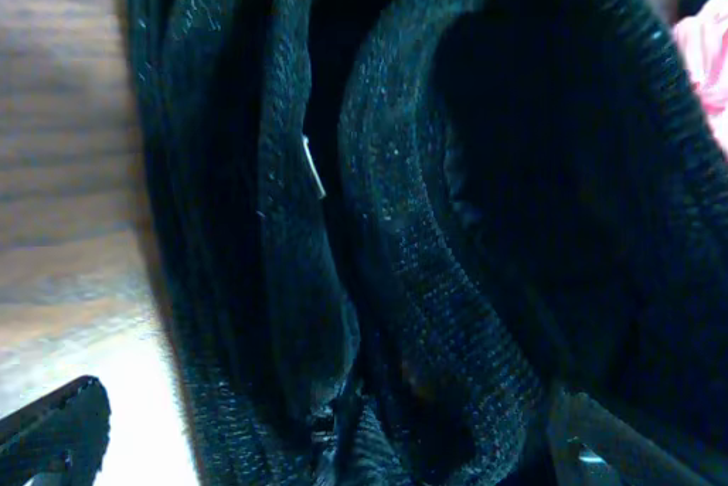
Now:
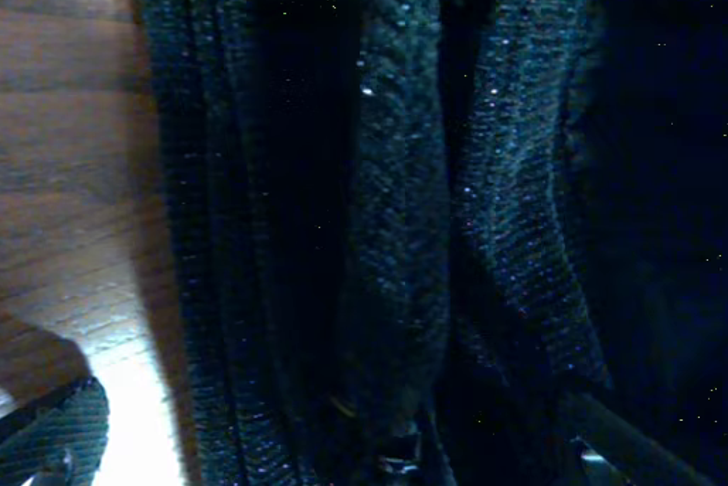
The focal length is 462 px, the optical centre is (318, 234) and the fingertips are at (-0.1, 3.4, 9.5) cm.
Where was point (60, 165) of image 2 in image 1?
[105, 281]
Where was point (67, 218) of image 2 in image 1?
[111, 314]
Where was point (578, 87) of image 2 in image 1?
[452, 171]
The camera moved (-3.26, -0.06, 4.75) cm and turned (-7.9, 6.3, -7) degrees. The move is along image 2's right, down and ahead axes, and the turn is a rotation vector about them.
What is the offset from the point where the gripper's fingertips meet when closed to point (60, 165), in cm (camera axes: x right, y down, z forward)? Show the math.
Match in image 1: (105, 281)
Lens distortion: small
With the camera's turn undone = (105, 281) rotated by (7.9, -6.3, 7) degrees = (40, 187)
Parallax in y = 187 - 165 = 22 px
Pixels from centre = 187 - 234 = -47 px
Depth = (focal length * move down - pixels from centre * move ahead) / parallax = (462 * (-0.06) - (-47) * 4.75) / 22 = (-27.72 - (-223.25)) / 22 = 195.53 / 22 = 8.9 cm
Right of the camera = (x - centre x) * depth / focal length = (60 - 318) * 8.9 / 462 = -5.0 cm
Down from the camera = (y - centre y) * depth / focal length = (165 - 234) * 8.9 / 462 = -1.3 cm
Offset = (right, down, depth) - fingertips = (-5.0, -1.3, 8.9) - (-0.1, 3.4, 9.5) = (-4.9, -4.7, -0.6) cm
Between the fingers? no
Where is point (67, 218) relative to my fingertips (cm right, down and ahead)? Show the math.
Match in image 1: (111, 314)
Lens distortion: small
With the camera's turn undone = (111, 314) rotated by (7.9, -6.3, 7) degrees = (44, 222)
Parallax in x = 44 - 67 = -23 px
Pixels from centre = 44 - 318 = -274 px
Depth = (focal length * move right - pixels from centre * move ahead) / parallax = (462 * (-3.26) - (-274) * 4.75) / (-23) = (-1506.12 - (-1301.5)) / (-23) = -204.62 / (-23) = 8.9 cm
Right of the camera = (x - centre x) * depth / focal length = (67 - 318) * 8.9 / 462 = -4.8 cm
Down from the camera = (y - centre y) * depth / focal length = (218 - 234) * 8.9 / 462 = -0.3 cm
Offset = (right, down, depth) - fingertips = (-4.8, -0.3, 8.9) - (-0.1, 3.4, 9.5) = (-4.7, -3.7, -0.6) cm
Between the fingers? no
